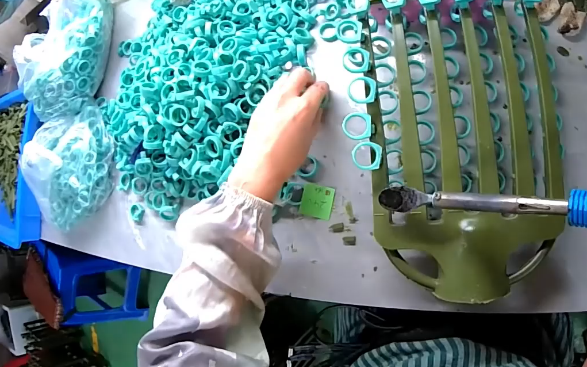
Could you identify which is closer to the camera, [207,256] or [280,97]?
[207,256]

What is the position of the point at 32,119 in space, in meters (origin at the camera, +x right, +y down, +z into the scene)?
(-0.598, -0.145, 0.634)

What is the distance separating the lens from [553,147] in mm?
279

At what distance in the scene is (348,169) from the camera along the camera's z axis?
16.59 inches

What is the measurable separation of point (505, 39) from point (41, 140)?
0.725 meters

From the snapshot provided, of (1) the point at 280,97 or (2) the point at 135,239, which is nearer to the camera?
(1) the point at 280,97

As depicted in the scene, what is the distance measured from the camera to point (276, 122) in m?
0.356

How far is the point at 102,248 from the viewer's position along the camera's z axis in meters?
0.580

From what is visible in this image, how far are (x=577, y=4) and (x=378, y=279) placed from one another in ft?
1.519

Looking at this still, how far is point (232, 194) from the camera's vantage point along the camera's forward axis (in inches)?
13.60

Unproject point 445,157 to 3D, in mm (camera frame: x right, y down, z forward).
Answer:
(148, -26, 323)

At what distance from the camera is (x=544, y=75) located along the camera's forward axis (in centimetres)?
28.7

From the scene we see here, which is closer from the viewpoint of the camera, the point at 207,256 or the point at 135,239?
the point at 207,256

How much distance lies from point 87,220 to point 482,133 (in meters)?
0.672

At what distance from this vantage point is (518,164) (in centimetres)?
29.3

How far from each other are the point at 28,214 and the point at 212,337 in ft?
2.061

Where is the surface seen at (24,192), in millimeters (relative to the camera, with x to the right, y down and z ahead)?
(-620, 17, 636)

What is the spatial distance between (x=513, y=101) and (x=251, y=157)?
273mm

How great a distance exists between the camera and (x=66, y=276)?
1.086 meters

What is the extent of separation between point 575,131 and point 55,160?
78.8cm

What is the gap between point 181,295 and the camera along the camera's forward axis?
0.328 meters
